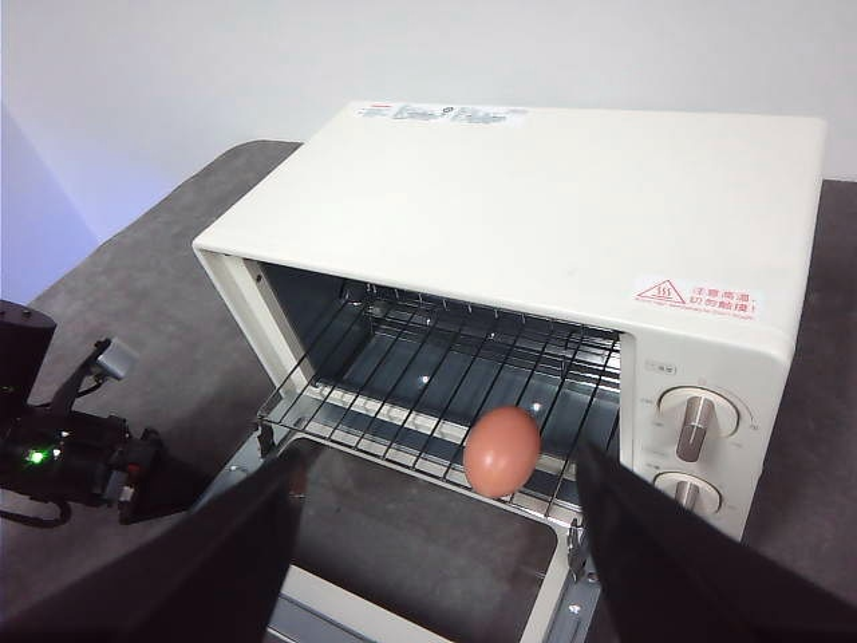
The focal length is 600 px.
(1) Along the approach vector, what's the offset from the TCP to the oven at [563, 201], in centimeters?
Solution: roughly 25.1 cm
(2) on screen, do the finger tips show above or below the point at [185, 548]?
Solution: above
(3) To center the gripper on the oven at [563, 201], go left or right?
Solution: right
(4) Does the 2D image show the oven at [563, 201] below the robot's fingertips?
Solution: no
